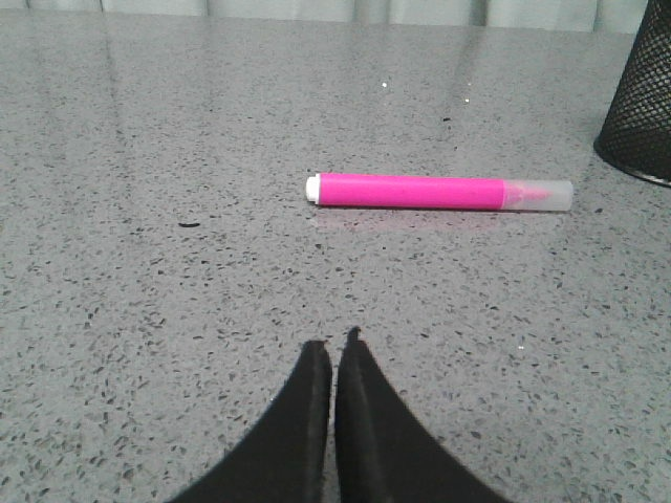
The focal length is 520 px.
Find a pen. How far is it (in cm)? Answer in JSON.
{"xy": [440, 193], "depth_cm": 25.3}
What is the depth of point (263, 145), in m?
0.310
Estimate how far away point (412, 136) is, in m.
0.332
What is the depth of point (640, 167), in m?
0.300
